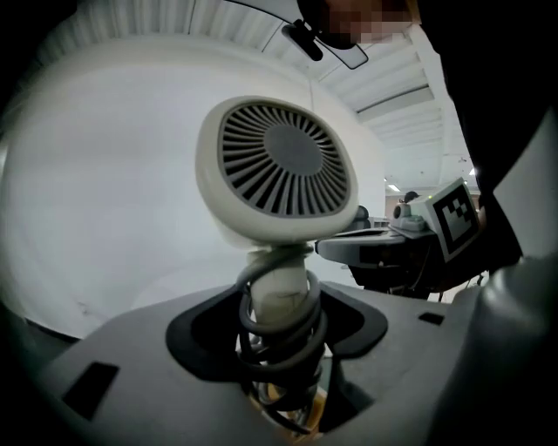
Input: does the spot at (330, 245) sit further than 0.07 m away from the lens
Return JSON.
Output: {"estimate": true}
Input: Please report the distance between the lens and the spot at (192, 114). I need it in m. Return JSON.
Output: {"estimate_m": 0.548}
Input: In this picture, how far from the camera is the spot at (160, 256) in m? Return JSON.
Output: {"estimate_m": 0.530}
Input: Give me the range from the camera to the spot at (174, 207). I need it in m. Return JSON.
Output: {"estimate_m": 0.570}
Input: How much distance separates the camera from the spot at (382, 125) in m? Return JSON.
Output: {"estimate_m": 1.619}
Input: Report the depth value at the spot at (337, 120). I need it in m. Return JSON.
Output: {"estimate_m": 1.151}
